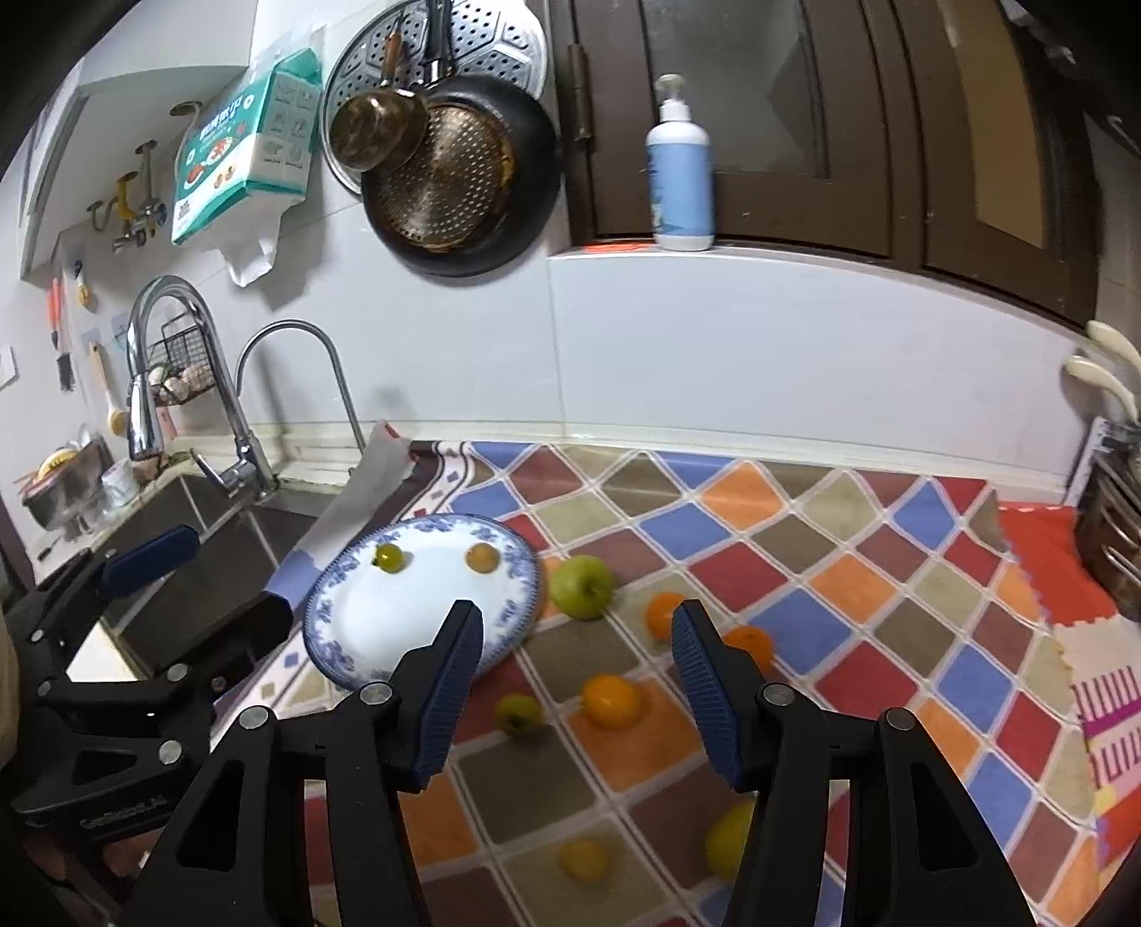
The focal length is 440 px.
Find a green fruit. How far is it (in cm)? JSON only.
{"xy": [584, 580], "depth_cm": 31.7}
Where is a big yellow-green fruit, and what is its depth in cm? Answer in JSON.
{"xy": [727, 838], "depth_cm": 15.5}
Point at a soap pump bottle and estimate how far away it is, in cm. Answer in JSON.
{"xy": [679, 159], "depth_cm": 31.0}
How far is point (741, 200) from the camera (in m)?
0.367
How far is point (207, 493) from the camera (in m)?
0.621
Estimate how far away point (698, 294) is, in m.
0.380
